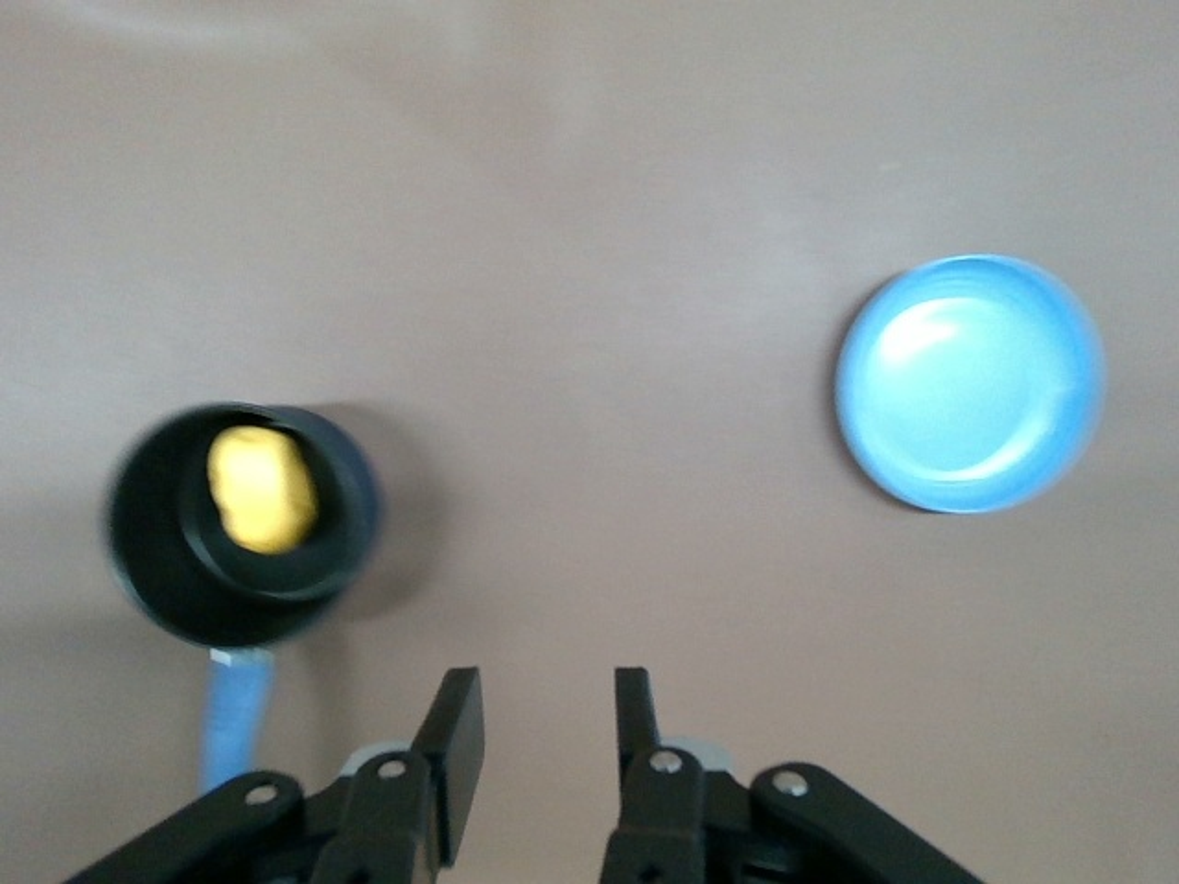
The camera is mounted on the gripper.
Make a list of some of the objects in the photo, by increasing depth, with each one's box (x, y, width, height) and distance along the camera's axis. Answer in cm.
yellow potato: [206, 425, 111, 129]; 50.6 cm
black pot: [109, 403, 270, 245]; 52.2 cm
blue plate: [836, 254, 267, 258]; 55.6 cm

